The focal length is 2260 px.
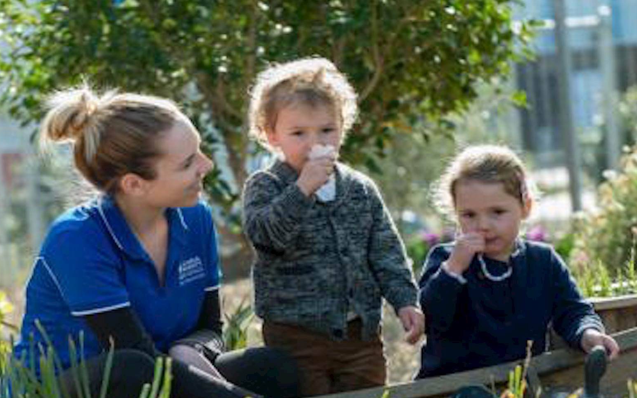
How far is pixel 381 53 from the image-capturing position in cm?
898

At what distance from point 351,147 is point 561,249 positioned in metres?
4.39

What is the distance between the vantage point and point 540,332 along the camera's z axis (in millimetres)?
5964

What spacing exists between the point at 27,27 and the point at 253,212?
407 centimetres

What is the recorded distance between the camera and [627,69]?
23.6 m

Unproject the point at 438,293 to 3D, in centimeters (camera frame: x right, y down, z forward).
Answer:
(31, 24, 579)

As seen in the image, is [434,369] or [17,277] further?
[17,277]

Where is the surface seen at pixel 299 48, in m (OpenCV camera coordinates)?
(-0.07, -0.58, 8.76)

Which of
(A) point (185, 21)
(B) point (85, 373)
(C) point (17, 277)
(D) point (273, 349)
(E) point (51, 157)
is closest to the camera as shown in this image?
(B) point (85, 373)

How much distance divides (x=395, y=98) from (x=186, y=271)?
3939 mm

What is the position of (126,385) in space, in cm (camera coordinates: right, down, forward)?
(-43, 42, 501)

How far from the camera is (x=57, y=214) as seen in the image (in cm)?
2122

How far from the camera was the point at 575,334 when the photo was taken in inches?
220

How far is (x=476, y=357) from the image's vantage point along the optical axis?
5913 millimetres

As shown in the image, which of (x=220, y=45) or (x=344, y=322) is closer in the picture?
(x=344, y=322)

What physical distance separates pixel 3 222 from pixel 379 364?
571 inches

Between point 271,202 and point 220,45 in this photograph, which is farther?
point 220,45

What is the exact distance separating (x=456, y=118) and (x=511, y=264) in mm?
8791

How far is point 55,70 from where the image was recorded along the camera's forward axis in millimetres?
9239

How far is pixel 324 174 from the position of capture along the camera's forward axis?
18.7ft

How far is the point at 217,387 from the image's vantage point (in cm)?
510

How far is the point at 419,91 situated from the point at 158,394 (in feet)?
14.5

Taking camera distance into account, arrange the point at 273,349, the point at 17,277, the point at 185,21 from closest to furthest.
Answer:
the point at 273,349, the point at 185,21, the point at 17,277
